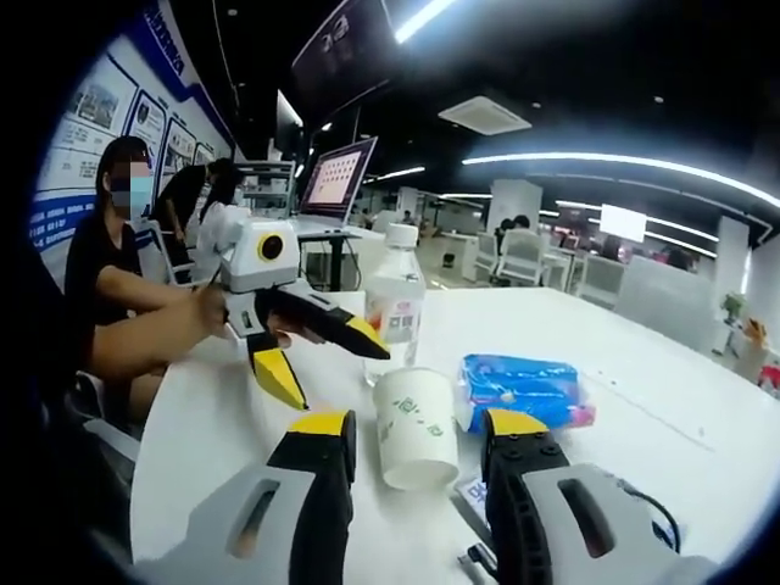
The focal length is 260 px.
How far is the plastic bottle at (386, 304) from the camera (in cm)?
24.6
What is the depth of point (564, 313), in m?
0.662
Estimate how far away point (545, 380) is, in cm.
23.0
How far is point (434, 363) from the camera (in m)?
0.346
